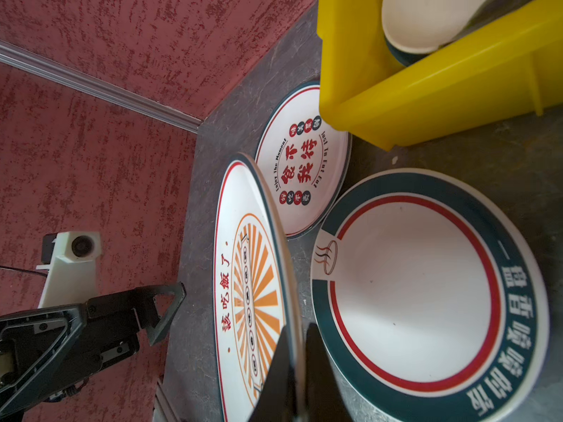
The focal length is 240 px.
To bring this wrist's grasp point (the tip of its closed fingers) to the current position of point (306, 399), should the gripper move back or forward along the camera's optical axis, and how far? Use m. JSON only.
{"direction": "back", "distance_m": 0.027}

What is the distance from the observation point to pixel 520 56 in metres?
0.10

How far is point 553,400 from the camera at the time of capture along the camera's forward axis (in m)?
0.13

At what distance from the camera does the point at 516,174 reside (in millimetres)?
149

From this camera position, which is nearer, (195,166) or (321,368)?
(321,368)

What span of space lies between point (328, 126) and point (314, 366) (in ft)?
0.89

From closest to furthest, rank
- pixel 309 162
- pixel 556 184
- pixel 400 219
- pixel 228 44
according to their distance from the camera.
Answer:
1. pixel 556 184
2. pixel 400 219
3. pixel 309 162
4. pixel 228 44

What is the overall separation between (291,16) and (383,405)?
1.785 ft

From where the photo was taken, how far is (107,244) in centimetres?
66.6

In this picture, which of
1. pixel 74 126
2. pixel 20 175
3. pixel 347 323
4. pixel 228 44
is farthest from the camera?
pixel 74 126

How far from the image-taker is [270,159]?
386mm

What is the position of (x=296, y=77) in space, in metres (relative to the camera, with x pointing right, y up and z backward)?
(0.025, 0.204, -0.380)

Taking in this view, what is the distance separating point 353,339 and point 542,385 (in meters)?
0.12

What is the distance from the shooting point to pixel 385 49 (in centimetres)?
20.8

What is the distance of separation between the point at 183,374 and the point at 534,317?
641mm

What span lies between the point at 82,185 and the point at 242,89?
48.4cm

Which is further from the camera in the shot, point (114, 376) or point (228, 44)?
point (114, 376)

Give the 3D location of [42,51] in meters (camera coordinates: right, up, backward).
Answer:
(-0.562, 0.354, -0.584)

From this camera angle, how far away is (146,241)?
721 mm

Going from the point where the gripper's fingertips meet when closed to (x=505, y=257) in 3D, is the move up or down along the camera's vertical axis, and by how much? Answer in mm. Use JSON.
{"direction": "up", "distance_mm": 21}

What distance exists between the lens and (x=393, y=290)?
20.1 cm

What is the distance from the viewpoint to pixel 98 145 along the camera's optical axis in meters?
0.68

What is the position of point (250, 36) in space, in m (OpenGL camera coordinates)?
(-0.063, 0.338, -0.484)

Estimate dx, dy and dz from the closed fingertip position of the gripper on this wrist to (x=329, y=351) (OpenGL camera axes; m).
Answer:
(0.043, -0.080, -0.134)

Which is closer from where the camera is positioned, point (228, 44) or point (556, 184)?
point (556, 184)

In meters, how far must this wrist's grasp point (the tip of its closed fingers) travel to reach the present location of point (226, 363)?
0.13

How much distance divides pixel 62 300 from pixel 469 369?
36.4 centimetres
